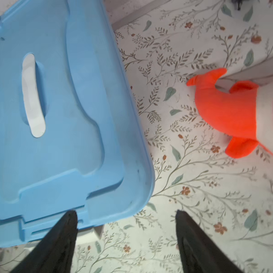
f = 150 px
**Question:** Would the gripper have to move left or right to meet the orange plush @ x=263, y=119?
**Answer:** right

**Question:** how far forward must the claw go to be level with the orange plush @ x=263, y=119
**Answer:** approximately 12.0 cm

